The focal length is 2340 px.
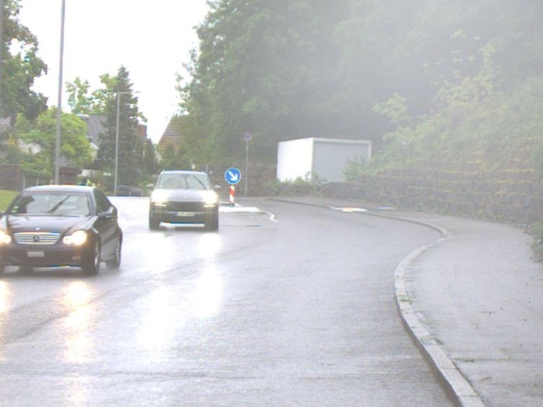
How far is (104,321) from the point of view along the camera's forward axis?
24337 millimetres

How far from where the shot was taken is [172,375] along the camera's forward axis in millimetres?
17984

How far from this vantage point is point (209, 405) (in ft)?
50.9

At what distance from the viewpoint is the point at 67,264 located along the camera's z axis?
36.2 meters

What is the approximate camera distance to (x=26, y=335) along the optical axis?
2202cm

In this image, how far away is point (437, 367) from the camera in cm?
1873

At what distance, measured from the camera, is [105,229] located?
36.5 meters

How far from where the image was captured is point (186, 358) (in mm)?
19340
